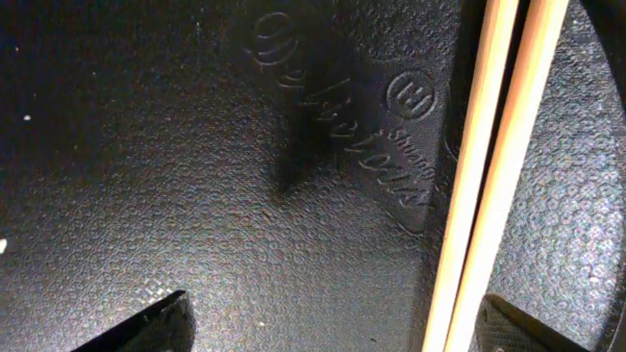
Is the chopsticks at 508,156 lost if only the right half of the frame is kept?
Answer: No.
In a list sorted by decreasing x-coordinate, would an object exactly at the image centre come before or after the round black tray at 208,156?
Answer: Before.
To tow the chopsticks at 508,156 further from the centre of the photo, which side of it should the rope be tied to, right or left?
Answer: Right.
